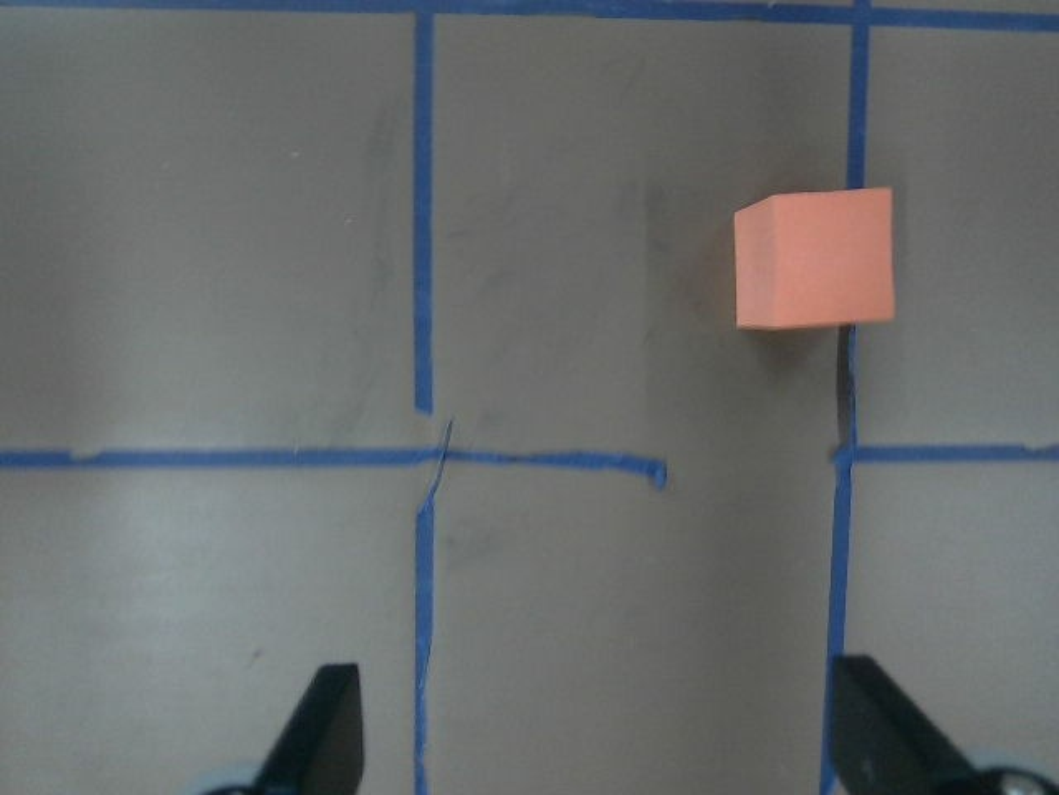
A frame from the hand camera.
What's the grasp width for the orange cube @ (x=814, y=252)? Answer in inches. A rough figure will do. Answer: That'd be about 3 inches.
